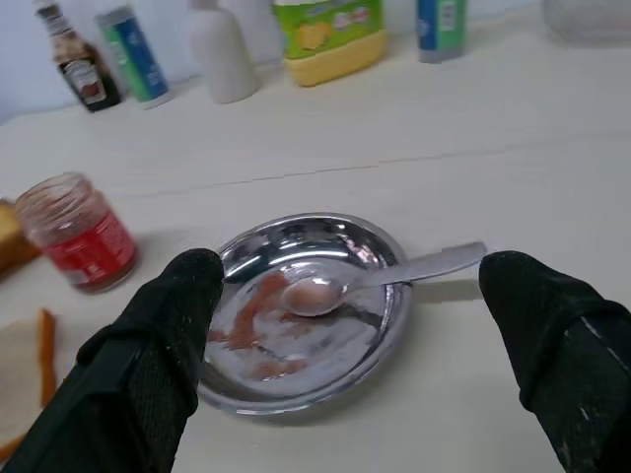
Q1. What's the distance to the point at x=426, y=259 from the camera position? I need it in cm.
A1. 22.4 centimeters

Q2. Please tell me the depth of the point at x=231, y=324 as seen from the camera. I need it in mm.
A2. 247 millimeters

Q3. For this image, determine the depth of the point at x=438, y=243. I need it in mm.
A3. 258 millimeters

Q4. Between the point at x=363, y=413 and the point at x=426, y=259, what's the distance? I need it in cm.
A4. 9.2 centimeters

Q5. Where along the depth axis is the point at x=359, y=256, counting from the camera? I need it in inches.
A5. 9.7 inches

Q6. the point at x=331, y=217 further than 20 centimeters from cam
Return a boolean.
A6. true

